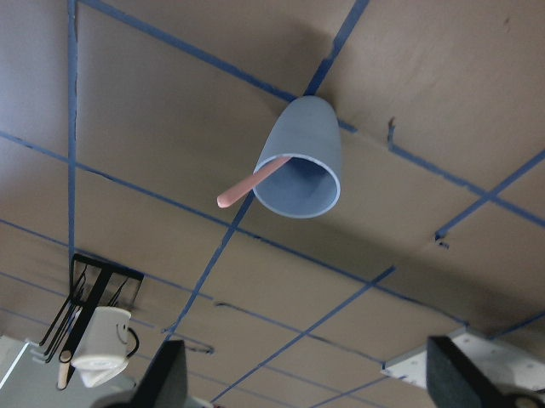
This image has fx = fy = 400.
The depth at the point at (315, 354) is eighty-seven centimetres.
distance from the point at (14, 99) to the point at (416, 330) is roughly seventy-one centimetres
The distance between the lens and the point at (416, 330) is seventy-one centimetres.
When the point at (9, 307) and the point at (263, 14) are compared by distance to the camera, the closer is the point at (263, 14).
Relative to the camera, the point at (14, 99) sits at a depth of forty-seven centimetres.
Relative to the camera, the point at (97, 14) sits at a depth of thirty-seven centimetres.
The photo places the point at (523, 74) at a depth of thirty-four centimetres.
